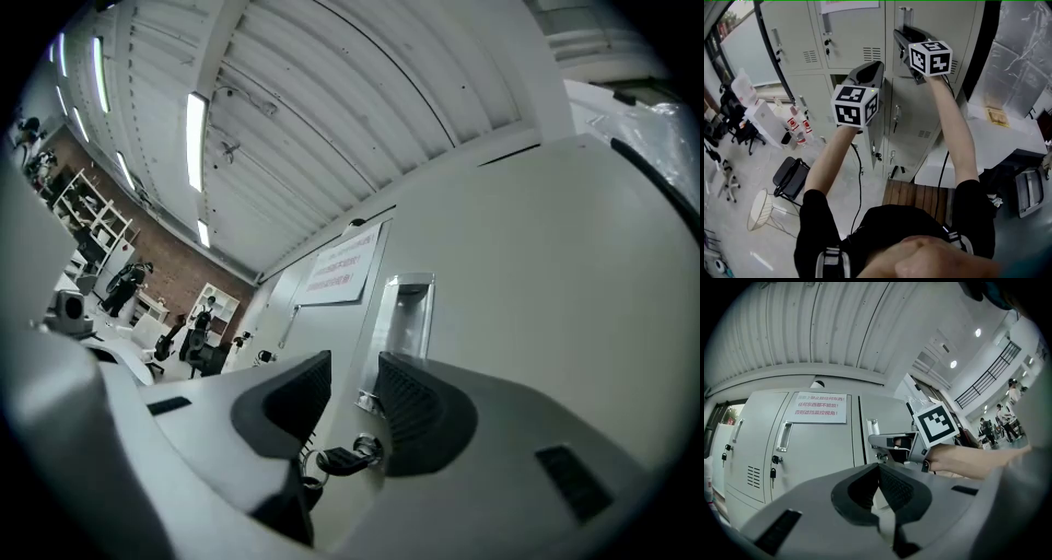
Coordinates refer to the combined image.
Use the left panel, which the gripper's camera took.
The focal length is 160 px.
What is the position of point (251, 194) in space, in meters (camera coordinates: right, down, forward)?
(-1.329, -1.048, 1.833)

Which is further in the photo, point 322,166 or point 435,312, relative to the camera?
point 322,166

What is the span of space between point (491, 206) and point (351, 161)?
139.3 cm

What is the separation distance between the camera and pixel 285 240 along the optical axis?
2.63m

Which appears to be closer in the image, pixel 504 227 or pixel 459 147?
pixel 504 227

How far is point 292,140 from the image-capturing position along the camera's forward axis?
3.745ft

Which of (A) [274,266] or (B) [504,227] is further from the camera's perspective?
(A) [274,266]

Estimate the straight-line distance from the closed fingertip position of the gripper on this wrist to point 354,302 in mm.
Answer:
127

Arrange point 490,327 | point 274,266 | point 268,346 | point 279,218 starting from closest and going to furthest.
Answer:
point 490,327 < point 268,346 < point 279,218 < point 274,266

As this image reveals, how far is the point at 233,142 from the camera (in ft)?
3.14

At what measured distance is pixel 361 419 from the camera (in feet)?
0.42

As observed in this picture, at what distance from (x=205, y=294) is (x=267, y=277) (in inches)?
70.80

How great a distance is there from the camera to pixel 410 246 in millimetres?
208

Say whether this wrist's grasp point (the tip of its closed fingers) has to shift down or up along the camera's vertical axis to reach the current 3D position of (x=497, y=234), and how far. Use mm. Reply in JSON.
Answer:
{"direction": "up", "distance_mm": 91}

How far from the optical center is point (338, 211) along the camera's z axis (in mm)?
1773

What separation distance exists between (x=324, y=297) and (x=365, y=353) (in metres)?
0.15

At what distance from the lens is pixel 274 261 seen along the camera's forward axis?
11.527ft

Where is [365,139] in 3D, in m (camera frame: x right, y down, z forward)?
(0.086, -1.011, 1.035)

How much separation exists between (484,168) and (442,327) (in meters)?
0.22

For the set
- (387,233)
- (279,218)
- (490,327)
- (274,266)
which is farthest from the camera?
(274,266)

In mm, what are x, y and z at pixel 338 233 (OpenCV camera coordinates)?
(-153, -430, 1696)

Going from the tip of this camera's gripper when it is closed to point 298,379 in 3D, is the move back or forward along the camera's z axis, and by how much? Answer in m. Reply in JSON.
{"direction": "back", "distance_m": 0.040}

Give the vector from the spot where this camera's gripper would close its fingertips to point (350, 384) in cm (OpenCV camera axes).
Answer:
(0.3, 6.7, 5.5)

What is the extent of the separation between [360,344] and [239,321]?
5.13 m

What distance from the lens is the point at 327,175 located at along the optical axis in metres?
1.40

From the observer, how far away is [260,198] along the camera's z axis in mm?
1871

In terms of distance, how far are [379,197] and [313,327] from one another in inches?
52.13
